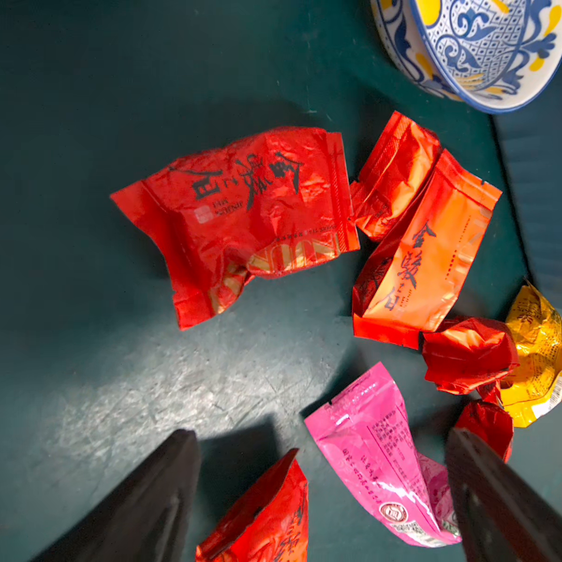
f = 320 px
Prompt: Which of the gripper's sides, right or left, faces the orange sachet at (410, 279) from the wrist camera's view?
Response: right

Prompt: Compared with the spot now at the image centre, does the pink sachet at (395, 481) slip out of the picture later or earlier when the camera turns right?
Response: later

